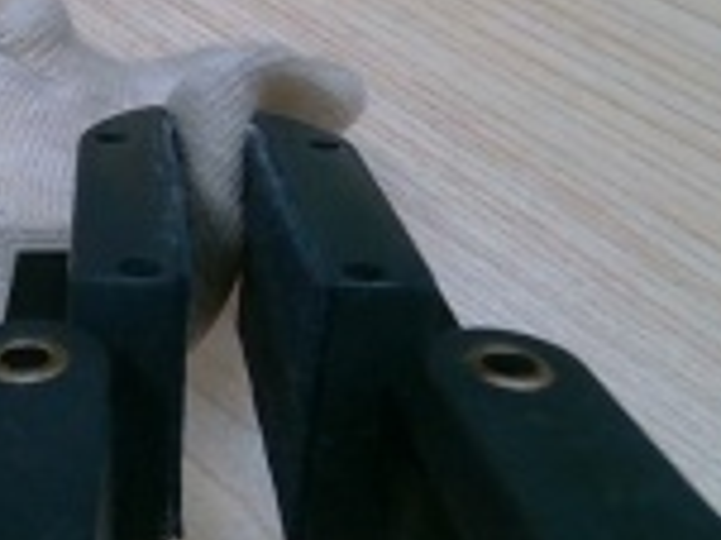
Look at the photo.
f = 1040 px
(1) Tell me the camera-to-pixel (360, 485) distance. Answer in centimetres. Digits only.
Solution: 8.3
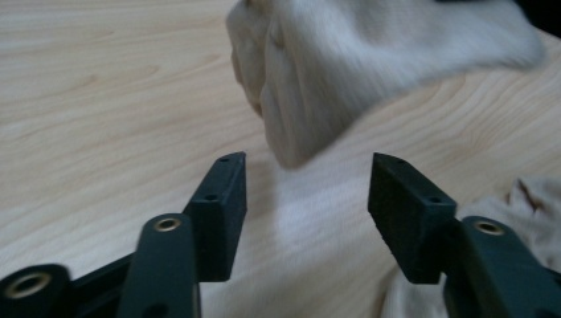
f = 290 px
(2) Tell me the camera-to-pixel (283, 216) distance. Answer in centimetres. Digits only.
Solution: 15.0
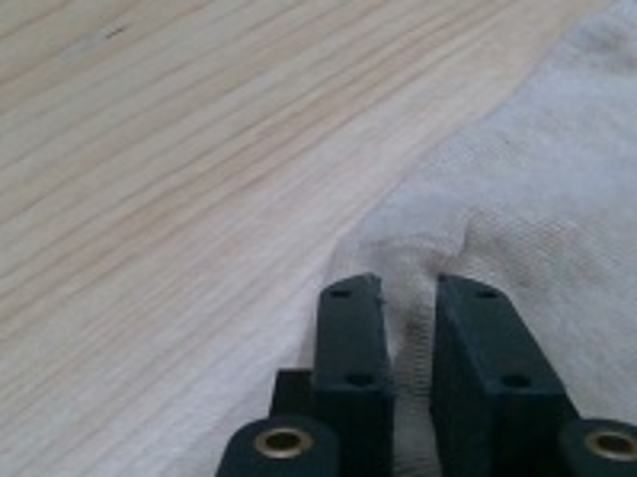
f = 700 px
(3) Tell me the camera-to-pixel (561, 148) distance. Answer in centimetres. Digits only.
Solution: 12.2
